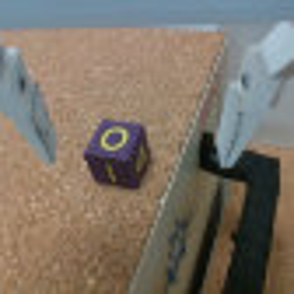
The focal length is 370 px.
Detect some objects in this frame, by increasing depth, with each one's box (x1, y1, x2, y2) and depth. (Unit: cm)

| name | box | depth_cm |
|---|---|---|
| purple cube | [84, 119, 150, 189] | 25.0 |
| black plastic bracket | [200, 133, 280, 294] | 30.1 |

